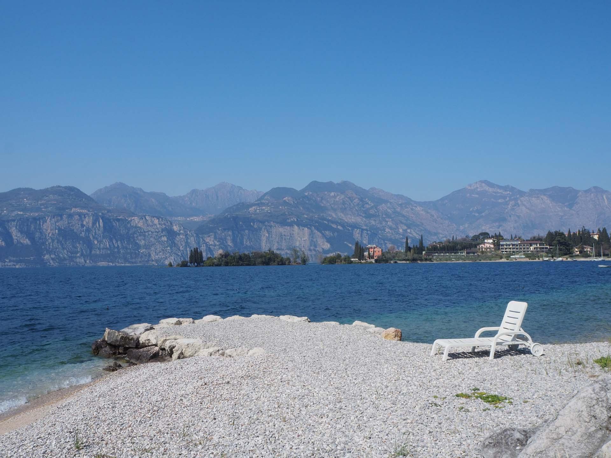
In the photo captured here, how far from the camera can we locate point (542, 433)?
4812mm

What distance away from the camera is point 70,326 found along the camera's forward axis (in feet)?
88.1

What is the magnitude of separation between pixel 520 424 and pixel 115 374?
13.0 m

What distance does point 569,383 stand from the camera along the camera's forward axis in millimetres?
8961

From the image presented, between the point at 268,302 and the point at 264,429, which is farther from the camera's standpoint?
the point at 268,302

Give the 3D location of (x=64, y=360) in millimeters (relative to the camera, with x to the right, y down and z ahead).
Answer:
(-9852, 5384, 18109)

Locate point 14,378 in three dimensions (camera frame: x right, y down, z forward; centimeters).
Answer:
(-1020, 524, 1554)

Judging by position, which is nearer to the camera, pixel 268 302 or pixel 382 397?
pixel 382 397

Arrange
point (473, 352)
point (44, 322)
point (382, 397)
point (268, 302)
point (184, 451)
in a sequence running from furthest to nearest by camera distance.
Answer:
point (268, 302) → point (44, 322) → point (473, 352) → point (382, 397) → point (184, 451)

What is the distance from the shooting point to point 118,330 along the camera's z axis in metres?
23.9

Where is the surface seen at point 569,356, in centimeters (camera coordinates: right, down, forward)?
(688, 333, 1158)

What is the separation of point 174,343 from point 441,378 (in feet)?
36.3

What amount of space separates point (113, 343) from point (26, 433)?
10.6 metres

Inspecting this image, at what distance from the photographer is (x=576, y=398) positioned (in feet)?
15.7

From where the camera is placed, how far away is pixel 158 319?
29.2 meters

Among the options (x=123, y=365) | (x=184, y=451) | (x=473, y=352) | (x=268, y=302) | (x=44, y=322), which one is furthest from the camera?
(x=268, y=302)

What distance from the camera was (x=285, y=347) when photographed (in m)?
14.9

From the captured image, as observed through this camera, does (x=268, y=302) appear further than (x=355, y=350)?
Yes

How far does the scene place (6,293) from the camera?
53469 millimetres

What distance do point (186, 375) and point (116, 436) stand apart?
12.7ft

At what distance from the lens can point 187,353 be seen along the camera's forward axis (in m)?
16.1

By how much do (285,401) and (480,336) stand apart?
13.5m

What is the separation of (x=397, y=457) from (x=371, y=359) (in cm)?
604
